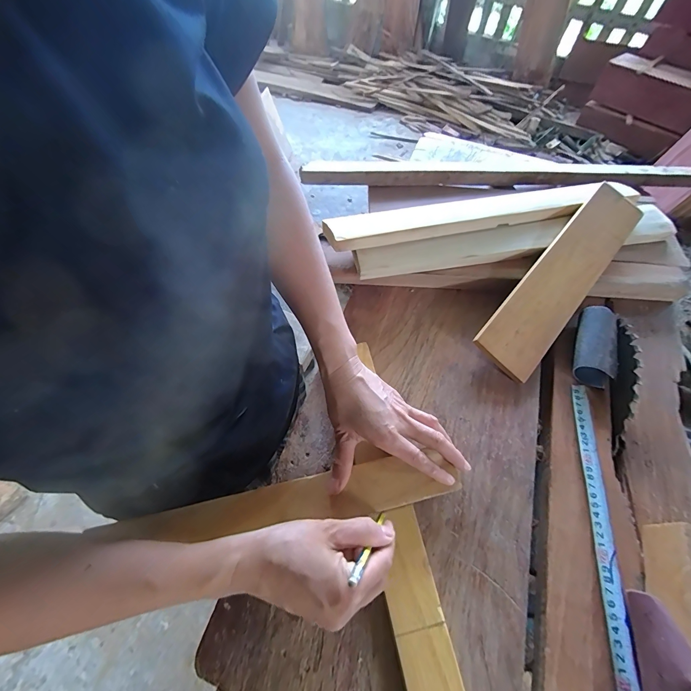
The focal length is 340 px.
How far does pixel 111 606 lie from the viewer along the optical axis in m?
0.232

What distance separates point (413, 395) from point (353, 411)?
127 millimetres

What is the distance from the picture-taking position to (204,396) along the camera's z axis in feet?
0.886

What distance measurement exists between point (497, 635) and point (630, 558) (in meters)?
0.171

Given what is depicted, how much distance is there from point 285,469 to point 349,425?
10.2cm

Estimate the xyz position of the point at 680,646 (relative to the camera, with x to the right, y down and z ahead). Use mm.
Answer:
(256, 230, 258)

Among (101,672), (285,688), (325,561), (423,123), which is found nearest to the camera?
(325,561)

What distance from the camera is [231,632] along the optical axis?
0.307m

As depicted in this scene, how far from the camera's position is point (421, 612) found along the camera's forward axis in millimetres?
308

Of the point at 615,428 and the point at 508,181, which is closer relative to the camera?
the point at 615,428

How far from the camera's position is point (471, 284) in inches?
20.16

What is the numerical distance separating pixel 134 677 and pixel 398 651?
102.8cm

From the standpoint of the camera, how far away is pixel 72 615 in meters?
0.228

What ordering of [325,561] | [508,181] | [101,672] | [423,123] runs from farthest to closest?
[423,123]
[101,672]
[508,181]
[325,561]

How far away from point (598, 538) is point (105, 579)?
457mm

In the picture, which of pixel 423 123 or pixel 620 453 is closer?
pixel 620 453

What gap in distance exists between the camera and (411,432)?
0.349m

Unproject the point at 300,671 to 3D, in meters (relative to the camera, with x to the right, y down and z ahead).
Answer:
(-0.040, 0.286, 0.296)

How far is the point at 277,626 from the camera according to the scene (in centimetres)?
31.0

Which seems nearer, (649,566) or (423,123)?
(649,566)

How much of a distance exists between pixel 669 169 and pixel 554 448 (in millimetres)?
683

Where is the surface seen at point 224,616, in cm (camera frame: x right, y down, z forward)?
(-11.3, 25.2, 31.4)

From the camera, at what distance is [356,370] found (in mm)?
355
